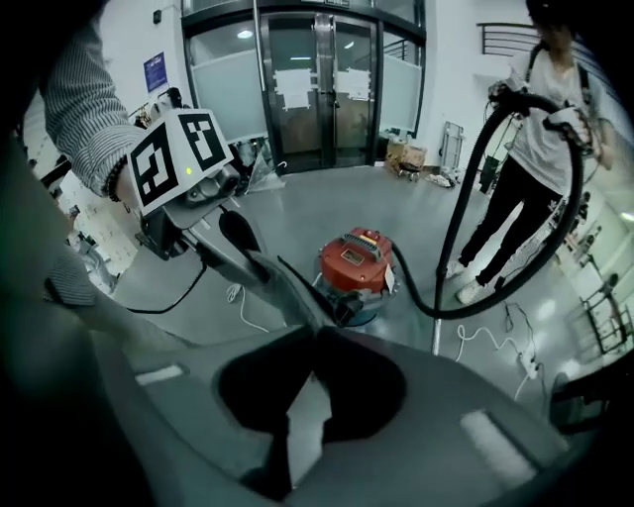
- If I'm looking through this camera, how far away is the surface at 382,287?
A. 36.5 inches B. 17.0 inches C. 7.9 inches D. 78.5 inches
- B
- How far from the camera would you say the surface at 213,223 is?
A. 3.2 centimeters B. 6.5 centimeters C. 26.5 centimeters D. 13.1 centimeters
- D
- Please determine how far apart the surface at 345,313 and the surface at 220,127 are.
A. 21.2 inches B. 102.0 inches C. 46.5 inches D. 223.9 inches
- B
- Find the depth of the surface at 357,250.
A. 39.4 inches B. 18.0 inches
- B
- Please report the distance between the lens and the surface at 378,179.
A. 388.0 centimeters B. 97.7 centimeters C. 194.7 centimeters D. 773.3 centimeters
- C
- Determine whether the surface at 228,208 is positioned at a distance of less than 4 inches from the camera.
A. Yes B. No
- B
